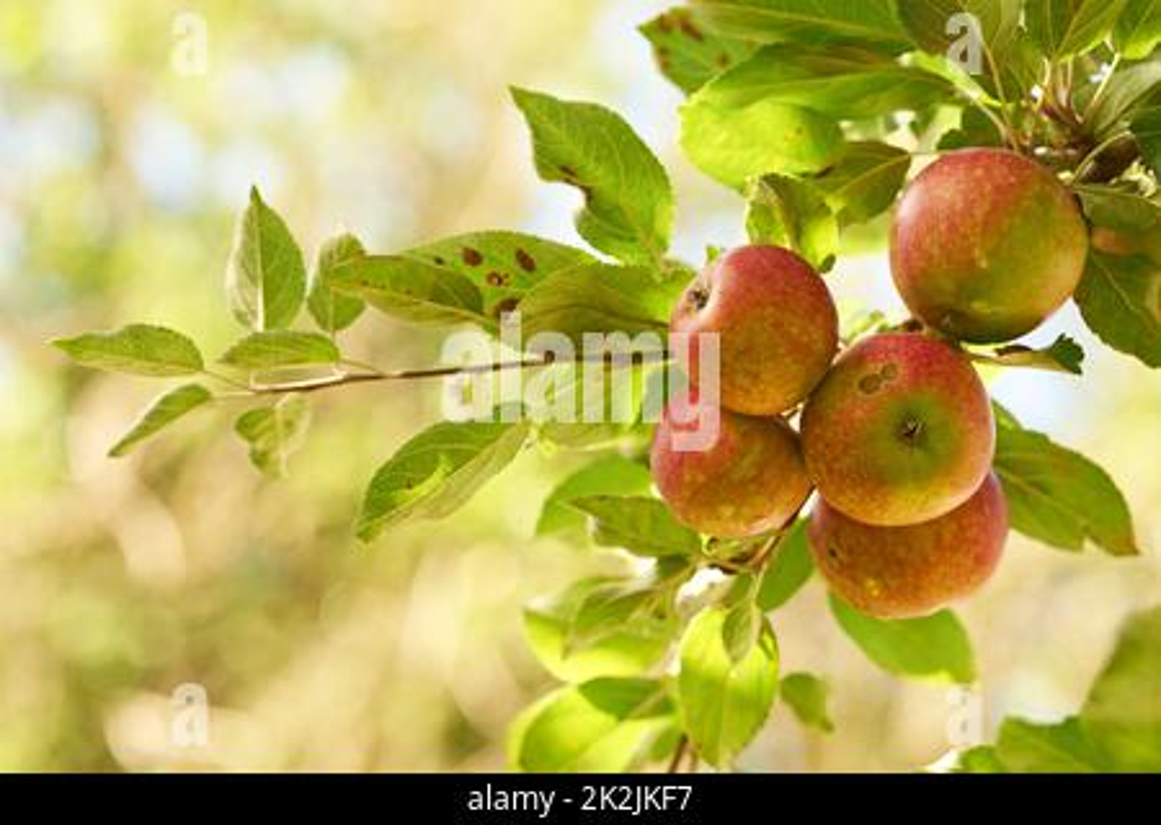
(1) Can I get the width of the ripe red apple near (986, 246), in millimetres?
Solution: 65
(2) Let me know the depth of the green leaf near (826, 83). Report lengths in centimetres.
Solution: 80.7
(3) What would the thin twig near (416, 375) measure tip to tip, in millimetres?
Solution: 166
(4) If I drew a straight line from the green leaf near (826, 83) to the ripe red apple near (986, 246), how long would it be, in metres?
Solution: 0.104
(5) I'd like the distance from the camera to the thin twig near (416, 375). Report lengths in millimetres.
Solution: 803
